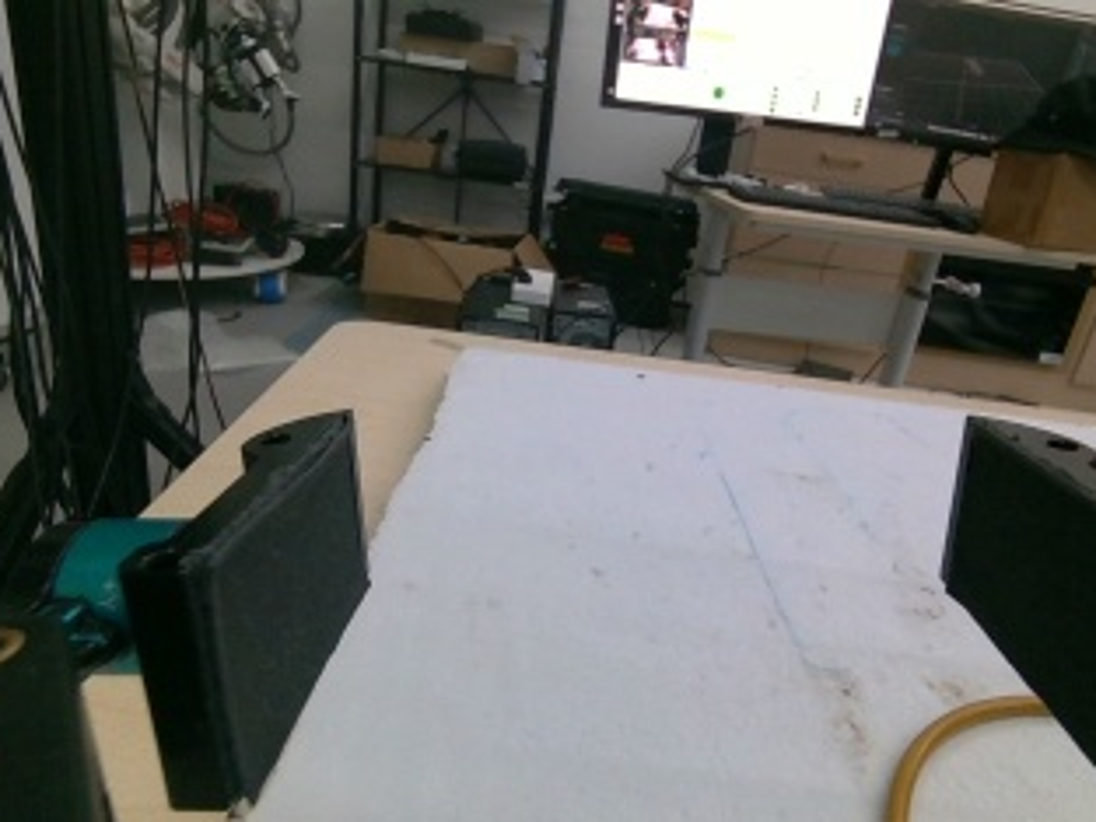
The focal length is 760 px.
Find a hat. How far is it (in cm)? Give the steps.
Location: (1083, 117)
Edge pixels: (1077, 153), (1092, 78)
Size in the image = √((1092 - 1077)² + (153 - 78)²) = 76 px
True size ≈ 15.7 cm
Depth = focal length × true size / size in the image = 760 × 15.7 / 76 = 157.0 cm
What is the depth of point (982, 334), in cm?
289.6
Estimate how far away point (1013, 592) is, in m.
0.09
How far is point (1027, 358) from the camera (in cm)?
287.1
